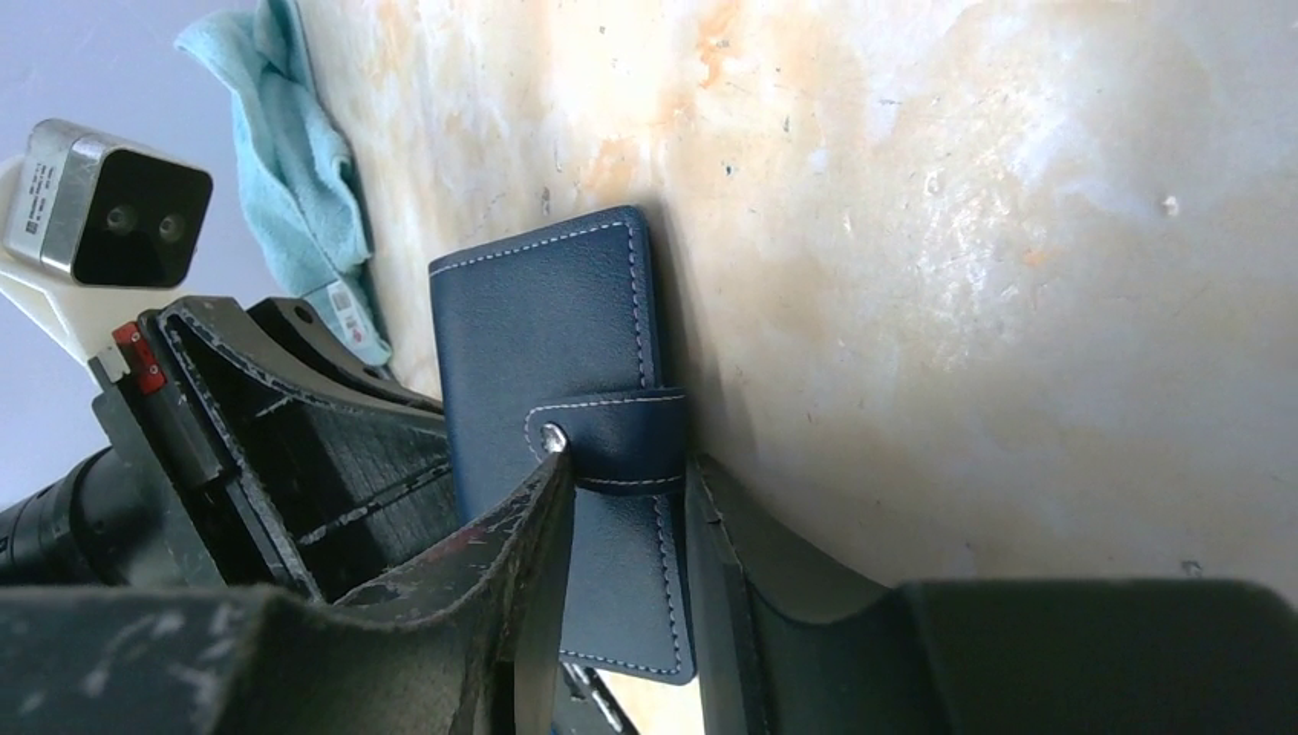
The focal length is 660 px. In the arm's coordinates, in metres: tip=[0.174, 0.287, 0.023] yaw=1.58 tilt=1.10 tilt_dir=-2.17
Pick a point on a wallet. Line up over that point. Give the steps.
Wallet: at (542, 294)
Where the gripper would land: (631, 463)
Gap right in the image ≈ -0.029 m
Gap up in the image ≈ 0.034 m
Image right, in the arm's axes = (cos(yaw), sin(yaw)) = (cos(1.58), sin(1.58)) = (-0.009, 1.000)
Image up, in the arm's axes = (-sin(yaw), cos(yaw)) = (-1.000, -0.009)
Move = gap right × image right + gap up × image up = -0.029 × (-0.009, 1.000) + 0.034 × (-1.000, -0.009) = (-0.034, -0.029) m
Goal = tip + move = (0.174, 0.287) + (-0.034, -0.029) = (0.140, 0.258) m
Length of the move = √((-0.034)² + (-0.029)²) = 0.045 m
Lined up already (within 0.02 m)? 0.045 ≥ 0.02, so no
